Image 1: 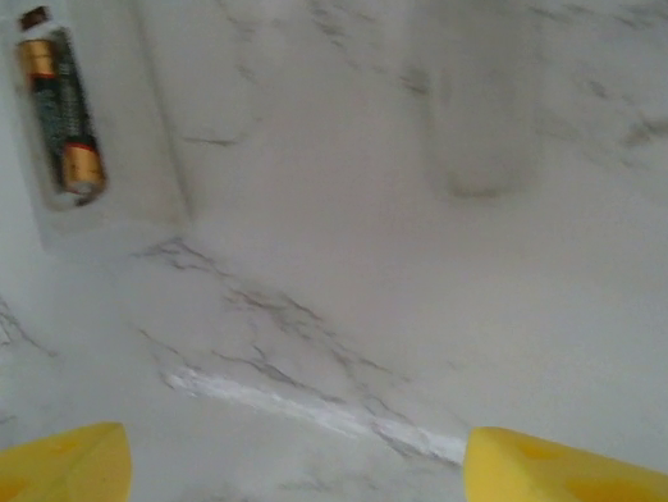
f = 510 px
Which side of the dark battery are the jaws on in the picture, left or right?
Right

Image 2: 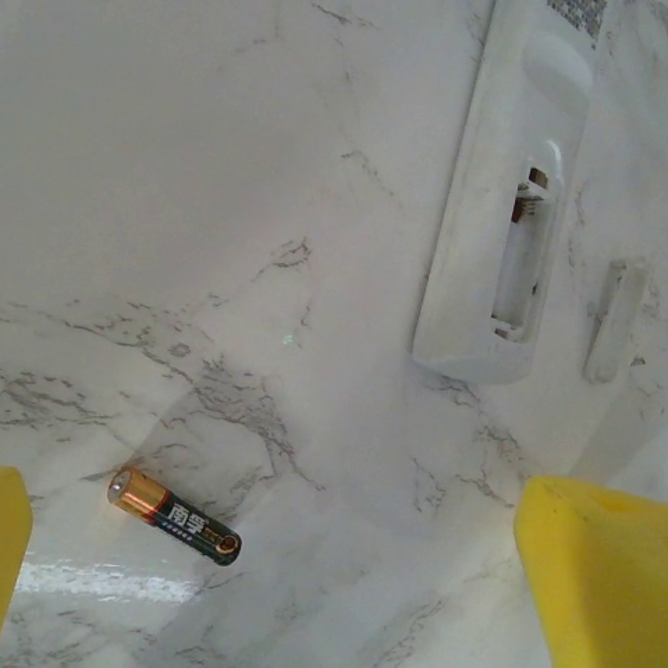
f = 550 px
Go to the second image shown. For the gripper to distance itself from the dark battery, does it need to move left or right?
Right

